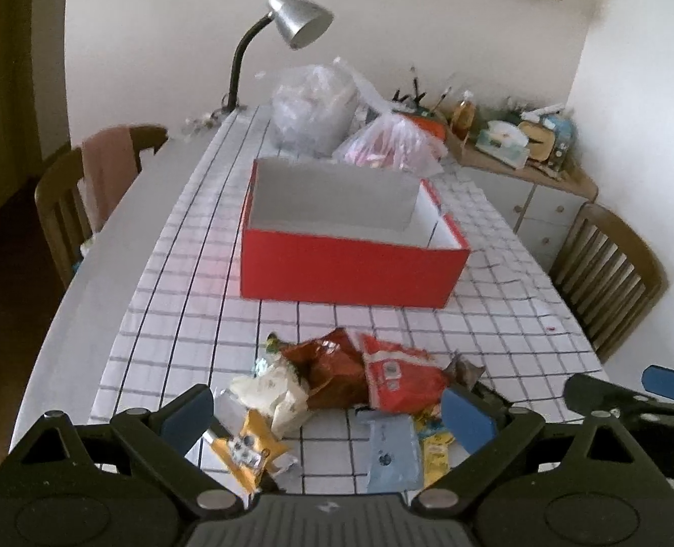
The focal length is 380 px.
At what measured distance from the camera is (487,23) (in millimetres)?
1022

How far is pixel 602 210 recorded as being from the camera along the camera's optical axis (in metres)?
1.045

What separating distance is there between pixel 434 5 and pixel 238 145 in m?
0.802

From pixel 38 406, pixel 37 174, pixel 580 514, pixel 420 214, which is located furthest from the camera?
pixel 37 174

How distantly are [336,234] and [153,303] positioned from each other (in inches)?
12.30

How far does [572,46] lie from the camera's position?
3.500 feet

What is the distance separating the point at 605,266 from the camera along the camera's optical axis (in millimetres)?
1056

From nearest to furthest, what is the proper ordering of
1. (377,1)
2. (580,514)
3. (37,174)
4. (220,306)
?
(580,514) → (220,306) → (377,1) → (37,174)

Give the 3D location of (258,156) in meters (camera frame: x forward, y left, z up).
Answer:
(0.834, 0.180, 0.272)

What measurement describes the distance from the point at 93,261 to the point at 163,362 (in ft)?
0.758

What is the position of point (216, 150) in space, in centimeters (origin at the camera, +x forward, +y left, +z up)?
(80.8, 27.4, 28.6)

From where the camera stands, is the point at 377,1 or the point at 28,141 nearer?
the point at 377,1

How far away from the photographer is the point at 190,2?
875 millimetres

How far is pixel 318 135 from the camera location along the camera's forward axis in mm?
835

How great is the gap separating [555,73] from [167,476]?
162.8cm

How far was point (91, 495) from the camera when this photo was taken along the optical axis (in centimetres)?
4.9

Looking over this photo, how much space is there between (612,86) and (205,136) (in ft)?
4.516

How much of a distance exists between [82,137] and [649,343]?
203.9cm

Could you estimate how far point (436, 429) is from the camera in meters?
0.354

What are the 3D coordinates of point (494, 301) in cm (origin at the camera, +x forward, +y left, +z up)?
(55.8, -24.7, -4.1)

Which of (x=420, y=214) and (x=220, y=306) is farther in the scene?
(x=420, y=214)

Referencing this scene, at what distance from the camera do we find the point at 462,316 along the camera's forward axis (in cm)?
51.7

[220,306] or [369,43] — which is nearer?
[220,306]
